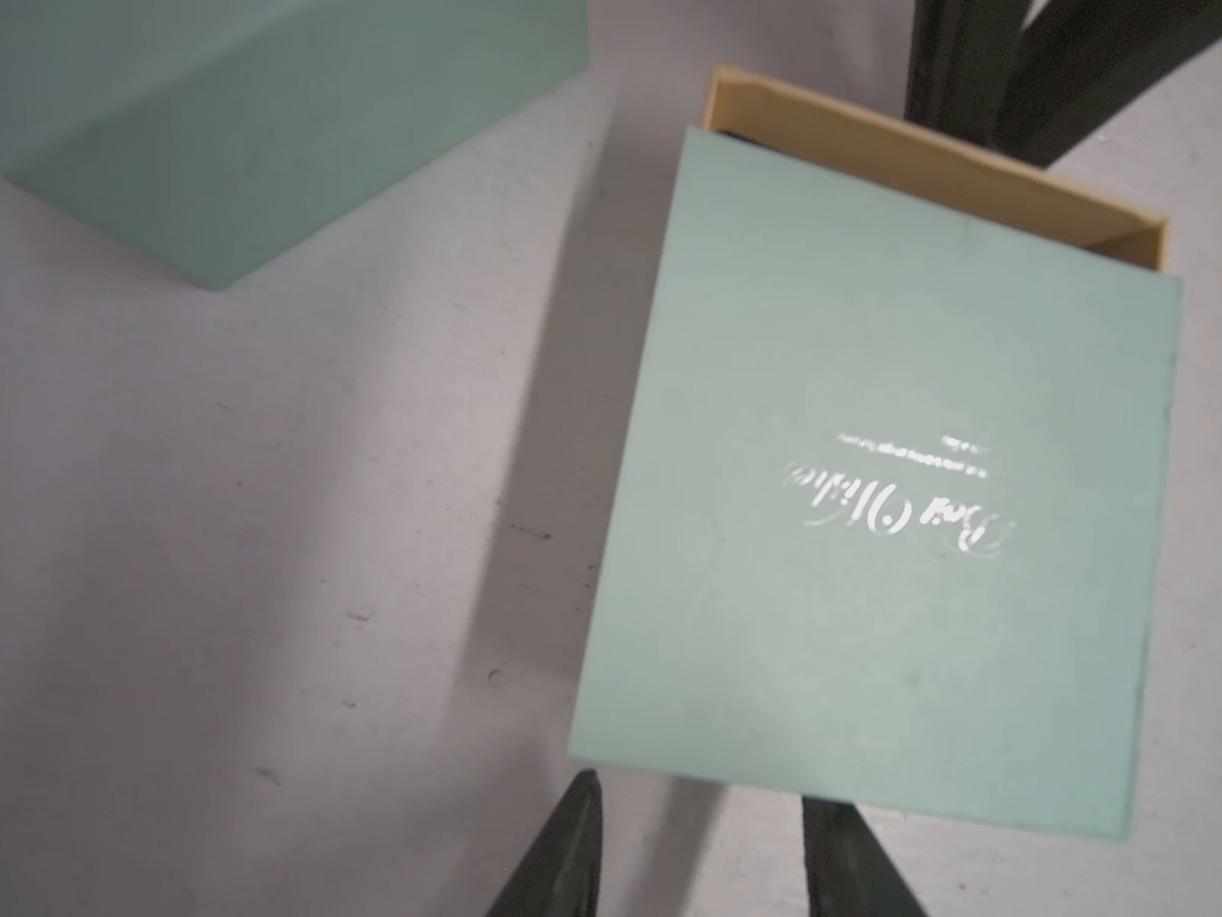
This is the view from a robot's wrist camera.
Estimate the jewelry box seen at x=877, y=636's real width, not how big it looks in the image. 9.7 cm
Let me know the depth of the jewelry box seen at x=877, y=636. 8.5 cm
